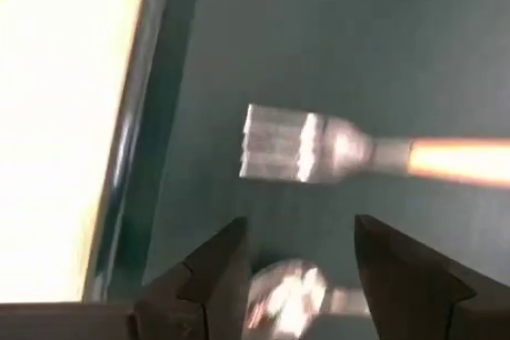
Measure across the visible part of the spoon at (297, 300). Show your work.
Actual size ~ 3.9 cm
Opposite edges: (283, 260), (307, 328)
Apparent size = sqrt((307 - 283)**2 + (328 - 260)**2) = 72 px
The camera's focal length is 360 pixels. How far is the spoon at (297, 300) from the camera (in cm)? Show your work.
Distance from the camera = focal length * actual size / apparent size = 360 * 3.9 / 72 = 19.5 cm
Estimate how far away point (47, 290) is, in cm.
16.1
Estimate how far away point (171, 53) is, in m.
0.166
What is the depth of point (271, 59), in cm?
17.9
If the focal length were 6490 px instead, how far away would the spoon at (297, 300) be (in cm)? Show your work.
Distance from the camera = focal length * actual size / apparent size = 6490 * 3.9 / 72 = 351.5 cm
